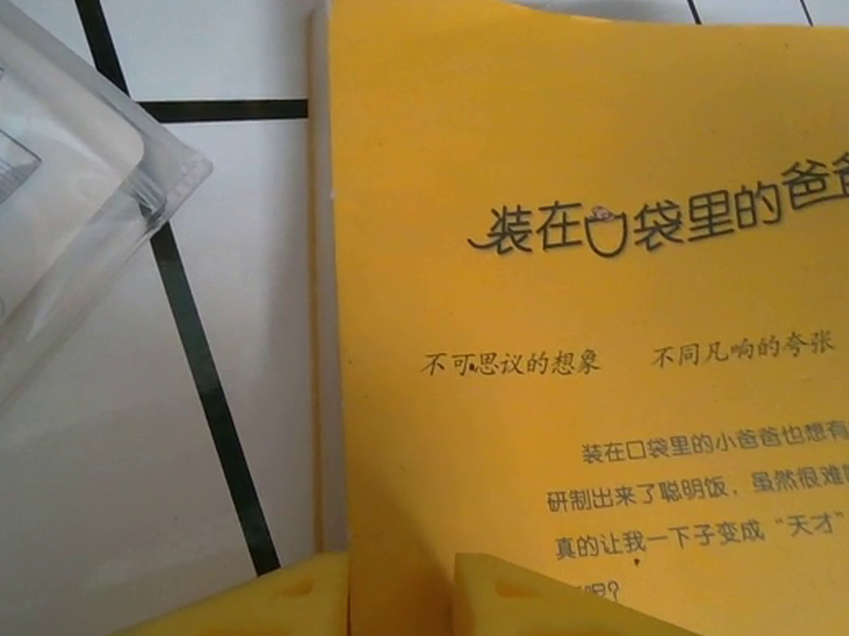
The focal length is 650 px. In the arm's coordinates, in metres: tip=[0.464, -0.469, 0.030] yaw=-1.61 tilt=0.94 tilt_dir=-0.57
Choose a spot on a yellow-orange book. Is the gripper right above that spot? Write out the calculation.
Yellow-orange book: pixel (614, 283)
Where the gripper would land: (407, 585)
Offset right in the picture ≈ 0.033 m
Offset up in the picture ≈ 0.050 m
Picture right, in the arm's axes = (cos(yaw), sin(yaw)) = (cos(-1.61), sin(-1.61)) = (-0.039, -0.999)
Picture up, in the arm's axes = (-sin(yaw), cos(yaw)) = (0.999, -0.039)
Move = offset right · picture right + offset up · picture up = 0.033 · (-0.039, -0.999) + 0.050 · (0.999, -0.039) = (0.049, -0.035) m
New position = tip + move = (0.464, -0.469) + (0.049, -0.035) = (0.513, -0.504) m
Length of the move = √(0.049² + (-0.035)²) = 0.060 m
Lined up (within 0.02 m)? 0.060 ≥ 0.02, so no
